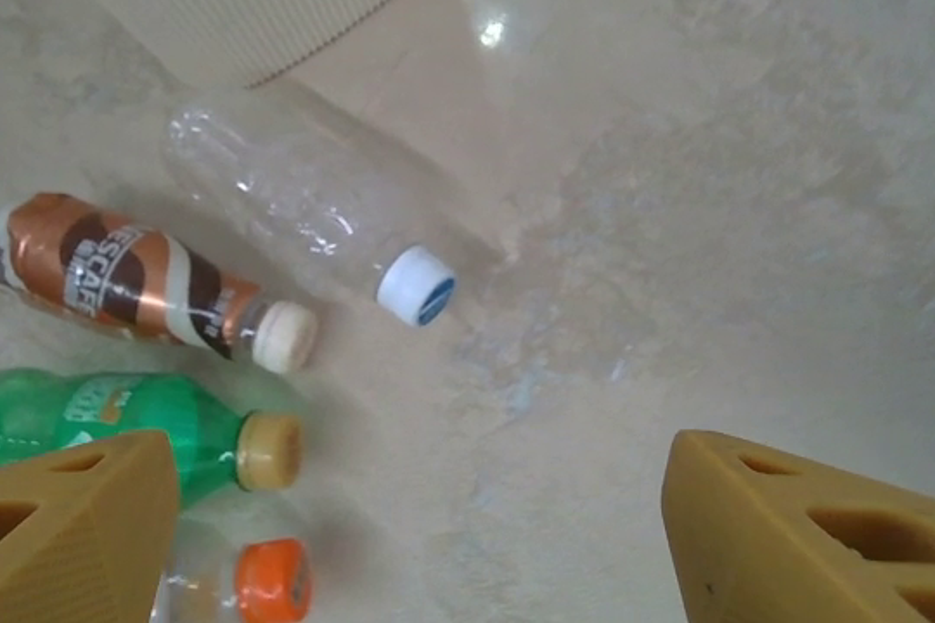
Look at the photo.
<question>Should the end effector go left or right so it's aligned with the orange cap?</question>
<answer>Left</answer>
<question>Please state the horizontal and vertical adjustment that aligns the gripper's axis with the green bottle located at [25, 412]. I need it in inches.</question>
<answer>Left: 6.6 inches; down: 5.1 inches</answer>
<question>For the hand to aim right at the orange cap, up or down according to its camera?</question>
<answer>Down</answer>
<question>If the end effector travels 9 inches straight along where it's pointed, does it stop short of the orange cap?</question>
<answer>No</answer>
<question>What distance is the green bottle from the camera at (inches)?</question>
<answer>11.3 inches</answer>
